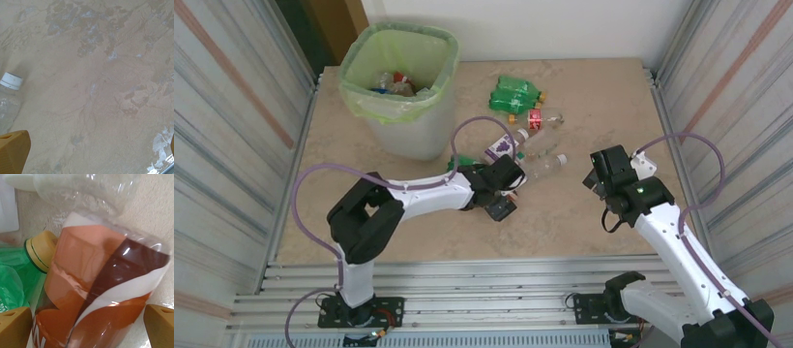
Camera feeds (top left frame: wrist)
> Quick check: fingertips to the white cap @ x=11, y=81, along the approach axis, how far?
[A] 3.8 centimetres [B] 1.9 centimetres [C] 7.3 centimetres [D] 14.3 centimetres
D
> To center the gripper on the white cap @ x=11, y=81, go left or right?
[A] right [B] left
B
